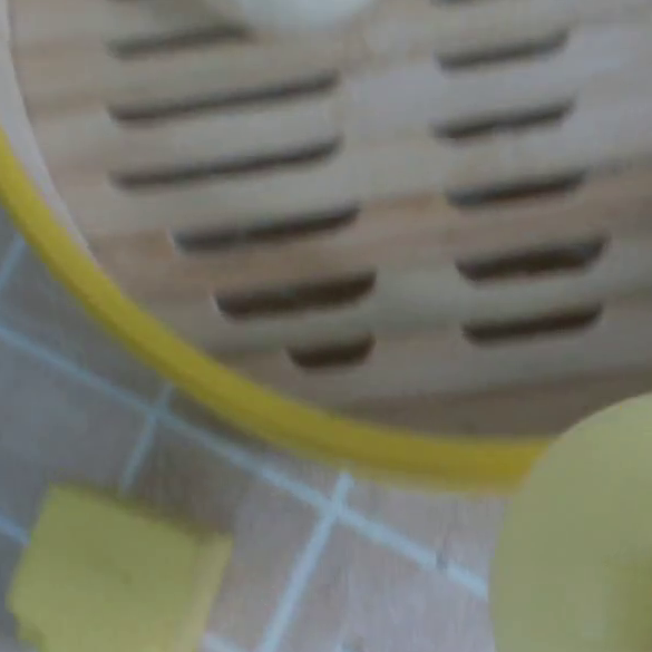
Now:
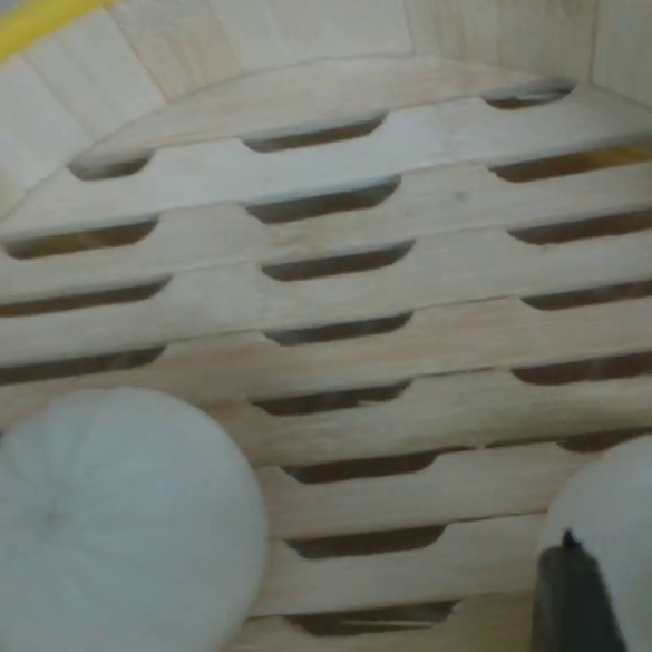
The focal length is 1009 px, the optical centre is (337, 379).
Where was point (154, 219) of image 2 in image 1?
out of view
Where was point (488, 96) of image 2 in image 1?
out of view
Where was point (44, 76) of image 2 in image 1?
out of view
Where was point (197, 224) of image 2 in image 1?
out of view
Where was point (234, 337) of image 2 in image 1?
out of view
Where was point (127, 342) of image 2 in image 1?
out of view
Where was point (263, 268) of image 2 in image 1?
out of view
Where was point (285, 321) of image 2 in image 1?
out of view
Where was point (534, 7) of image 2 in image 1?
out of view
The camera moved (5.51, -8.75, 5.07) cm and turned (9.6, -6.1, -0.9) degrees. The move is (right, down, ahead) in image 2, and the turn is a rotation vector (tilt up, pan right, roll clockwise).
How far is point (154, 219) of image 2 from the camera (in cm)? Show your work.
Match in image 1: out of view, so can't triangulate
Depth by eye ~ 21.5 cm
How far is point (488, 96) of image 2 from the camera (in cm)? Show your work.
Match in image 1: out of view, so can't triangulate
Depth by eye ~ 20.8 cm
